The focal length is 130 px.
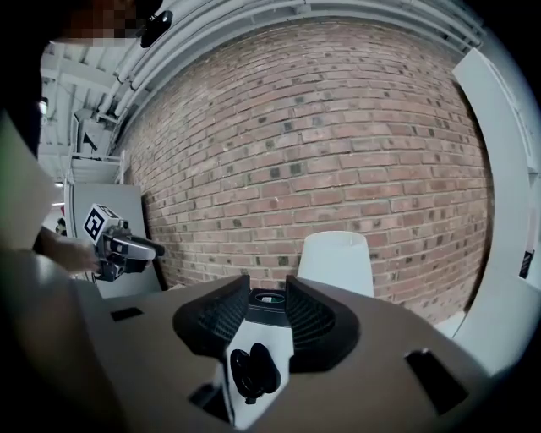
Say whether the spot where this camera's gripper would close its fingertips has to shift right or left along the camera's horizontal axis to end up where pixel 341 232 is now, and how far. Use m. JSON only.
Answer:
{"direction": "right", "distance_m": 0.201}

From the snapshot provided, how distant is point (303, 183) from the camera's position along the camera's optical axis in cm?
46.0

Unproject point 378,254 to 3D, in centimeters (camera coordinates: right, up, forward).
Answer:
(42.1, -15.7, 40.0)

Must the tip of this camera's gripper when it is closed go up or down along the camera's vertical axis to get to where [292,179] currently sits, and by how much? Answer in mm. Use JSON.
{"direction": "up", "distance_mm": 186}

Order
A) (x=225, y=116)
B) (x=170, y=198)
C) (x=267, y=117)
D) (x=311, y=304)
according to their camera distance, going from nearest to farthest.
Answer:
(x=311, y=304), (x=267, y=117), (x=225, y=116), (x=170, y=198)

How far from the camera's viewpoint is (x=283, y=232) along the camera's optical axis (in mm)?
501

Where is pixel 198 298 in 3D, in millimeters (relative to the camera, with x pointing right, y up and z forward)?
(-36, -41, 52)

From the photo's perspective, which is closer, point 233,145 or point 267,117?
point 267,117

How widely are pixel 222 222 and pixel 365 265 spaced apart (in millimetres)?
558

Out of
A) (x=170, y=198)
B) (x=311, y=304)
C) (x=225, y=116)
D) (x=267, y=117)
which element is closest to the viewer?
(x=311, y=304)

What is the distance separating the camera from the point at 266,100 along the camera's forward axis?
46.2cm

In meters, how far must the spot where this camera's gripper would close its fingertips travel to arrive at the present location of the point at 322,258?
0.18

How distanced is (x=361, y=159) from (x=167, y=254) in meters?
1.25

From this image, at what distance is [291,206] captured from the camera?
1.580 ft

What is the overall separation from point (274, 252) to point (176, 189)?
0.67 m

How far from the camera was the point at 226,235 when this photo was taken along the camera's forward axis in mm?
580

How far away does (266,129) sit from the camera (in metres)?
0.48

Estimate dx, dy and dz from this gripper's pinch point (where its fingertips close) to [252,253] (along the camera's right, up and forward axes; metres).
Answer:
(-0.073, -0.118, 0.443)

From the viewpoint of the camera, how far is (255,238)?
0.54m

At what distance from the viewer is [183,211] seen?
658 mm

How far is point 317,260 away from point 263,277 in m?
0.37

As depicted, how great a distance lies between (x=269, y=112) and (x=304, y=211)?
1.477 feet

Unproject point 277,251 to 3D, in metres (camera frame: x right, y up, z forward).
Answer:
(0.030, -0.152, 0.515)

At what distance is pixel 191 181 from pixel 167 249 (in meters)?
0.55

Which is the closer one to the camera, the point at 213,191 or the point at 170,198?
the point at 213,191

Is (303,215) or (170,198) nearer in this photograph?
(303,215)

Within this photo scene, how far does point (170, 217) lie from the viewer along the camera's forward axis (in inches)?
27.77
